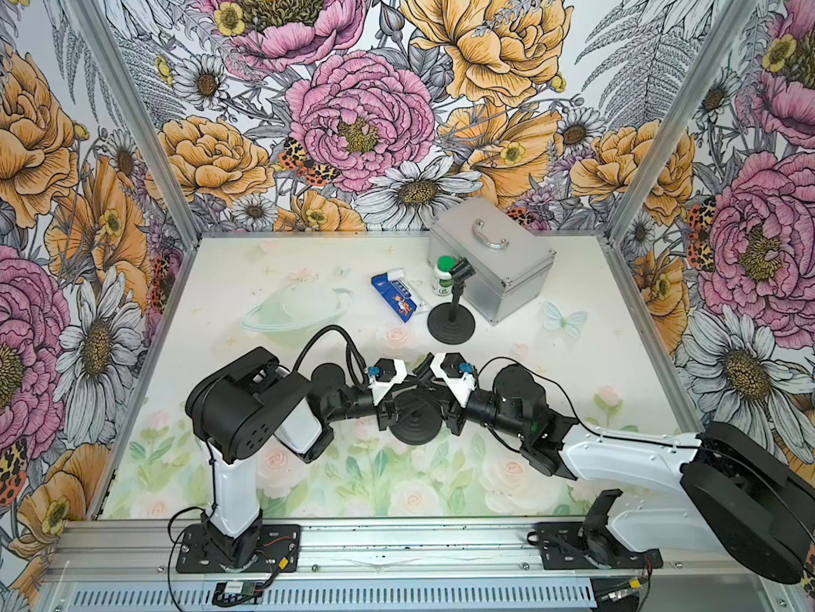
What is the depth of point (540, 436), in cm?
66.7
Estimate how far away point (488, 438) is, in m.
0.88
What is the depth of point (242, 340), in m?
1.02
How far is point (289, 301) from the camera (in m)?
1.11
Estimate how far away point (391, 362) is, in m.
0.74
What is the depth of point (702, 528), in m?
0.49
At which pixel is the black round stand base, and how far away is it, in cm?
(441, 327), 103.4 cm
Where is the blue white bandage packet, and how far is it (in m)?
(392, 285), 1.079 m
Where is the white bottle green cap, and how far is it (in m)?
(441, 284), 1.071 m
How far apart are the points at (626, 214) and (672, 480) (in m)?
0.89
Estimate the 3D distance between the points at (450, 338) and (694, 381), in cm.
53.9
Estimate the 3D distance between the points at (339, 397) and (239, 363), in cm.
22.0
